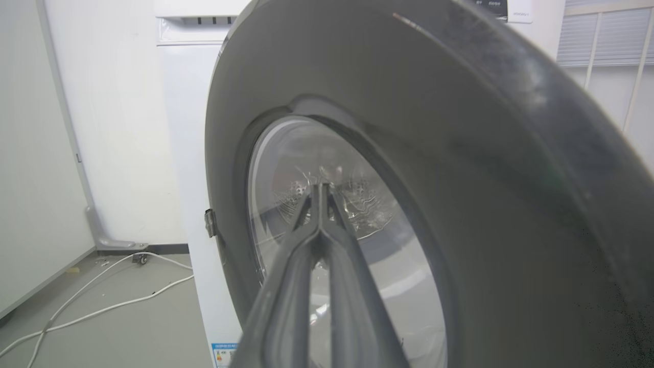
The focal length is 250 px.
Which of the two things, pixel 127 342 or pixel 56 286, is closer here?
pixel 127 342

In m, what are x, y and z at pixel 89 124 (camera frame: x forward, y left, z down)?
(0.916, 0.885, -0.200)

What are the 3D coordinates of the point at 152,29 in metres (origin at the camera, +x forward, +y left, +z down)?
(0.819, 0.579, -0.496)

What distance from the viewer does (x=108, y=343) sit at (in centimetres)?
68.9

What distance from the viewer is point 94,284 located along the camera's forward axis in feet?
3.030

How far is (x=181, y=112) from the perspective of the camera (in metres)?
0.394

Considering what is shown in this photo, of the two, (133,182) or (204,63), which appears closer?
(204,63)

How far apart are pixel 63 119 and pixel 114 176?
0.854ft

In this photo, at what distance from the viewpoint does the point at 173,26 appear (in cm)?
36.1

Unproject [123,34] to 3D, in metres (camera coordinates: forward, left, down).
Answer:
(0.831, 0.688, -0.491)

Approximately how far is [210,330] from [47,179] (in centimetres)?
84.3

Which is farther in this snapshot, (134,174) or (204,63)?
(134,174)

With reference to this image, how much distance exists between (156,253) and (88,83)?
726mm

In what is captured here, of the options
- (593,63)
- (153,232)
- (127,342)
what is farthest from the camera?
(593,63)

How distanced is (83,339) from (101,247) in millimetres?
463

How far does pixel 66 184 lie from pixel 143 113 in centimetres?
39.5

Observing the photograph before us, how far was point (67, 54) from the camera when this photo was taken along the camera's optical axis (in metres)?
0.835

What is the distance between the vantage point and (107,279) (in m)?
0.950

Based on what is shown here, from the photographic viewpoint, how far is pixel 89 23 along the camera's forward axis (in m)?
0.811

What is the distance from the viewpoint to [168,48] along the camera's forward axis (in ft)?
1.206

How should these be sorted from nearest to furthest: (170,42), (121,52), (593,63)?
(170,42) → (121,52) → (593,63)

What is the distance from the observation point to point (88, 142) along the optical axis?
36.88 inches

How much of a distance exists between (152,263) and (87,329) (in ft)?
1.118
